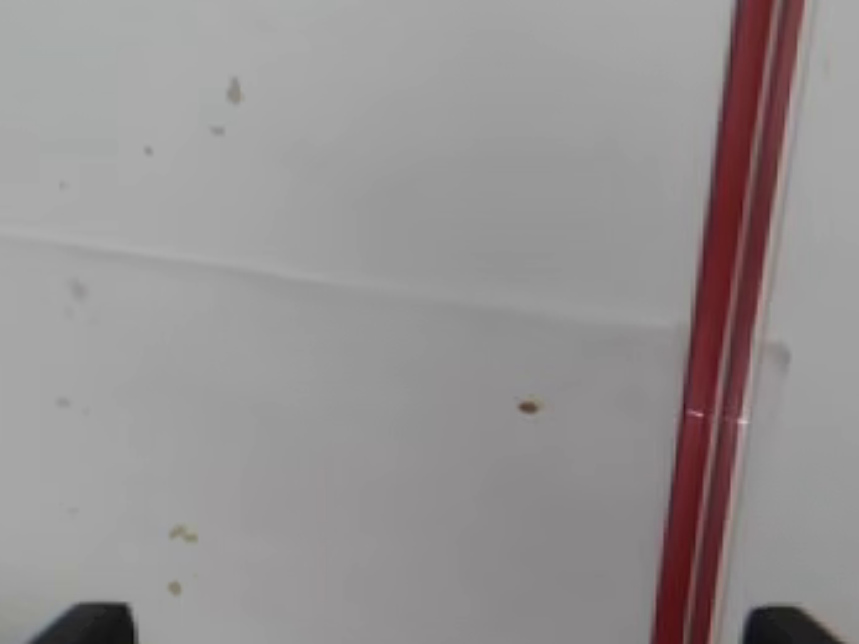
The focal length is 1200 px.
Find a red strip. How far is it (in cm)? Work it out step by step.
Location: (701, 484)
Edges: (691, 330), (752, 339)
Size in pixels = √((752 − 691)² + (339 − 330)²) = 62 px
Physical size ≈ 1.0 cm
Distance = focal length × physical size / size in pixels = 1200 × 1.0 / 62 = 19.4 cm
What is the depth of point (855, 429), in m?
0.21
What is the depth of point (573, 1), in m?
0.19
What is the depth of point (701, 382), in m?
0.21
